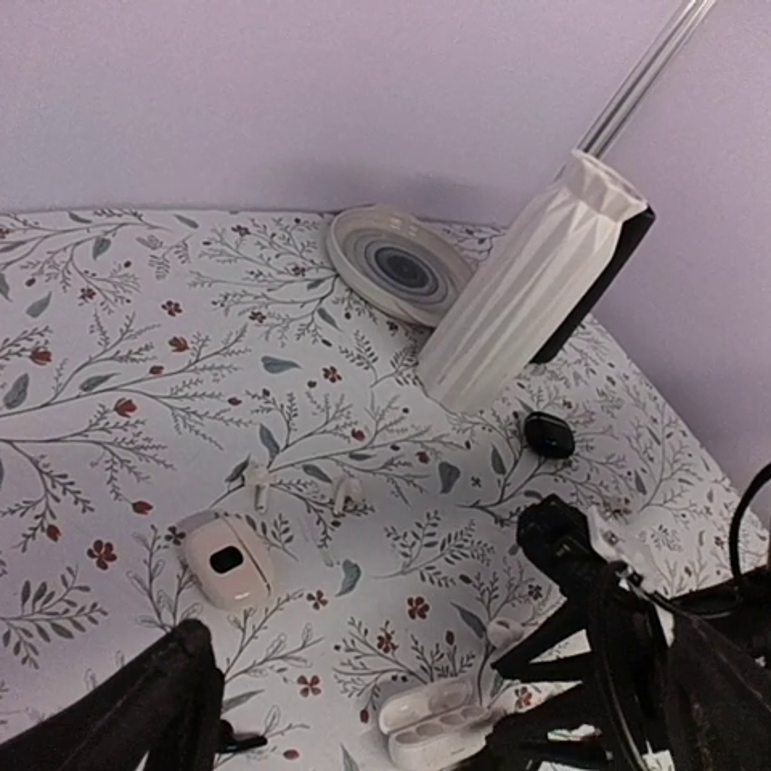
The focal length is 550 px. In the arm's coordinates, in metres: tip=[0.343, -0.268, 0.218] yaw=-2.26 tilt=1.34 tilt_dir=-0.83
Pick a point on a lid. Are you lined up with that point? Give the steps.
Lid: pixel (403, 710)
Going straight down, the gripper lands at: (232, 762)
Error right in the picture ≈ 0.093 m
Error up in the picture ≈ 0.049 m
Picture right, in the arm's axes = (cos(yaw), sin(yaw)) = (cos(-2.26), sin(-2.26)) = (-0.636, -0.772)
Picture up, in the arm's axes = (-sin(yaw), cos(yaw)) = (0.772, -0.636)
Move = error right × picture right + error up × picture up = 0.093 × (-0.636, -0.772) + 0.049 × (0.772, -0.636) = (-0.021, -0.103) m
Target = tip + move = (0.343, -0.268) + (-0.021, -0.103) = (0.322, -0.371) m
Length of the move = √((-0.021)² + (-0.103)²) = 0.105 m
Lined up (within 0.02 m)? 0.105 ≥ 0.02, so no
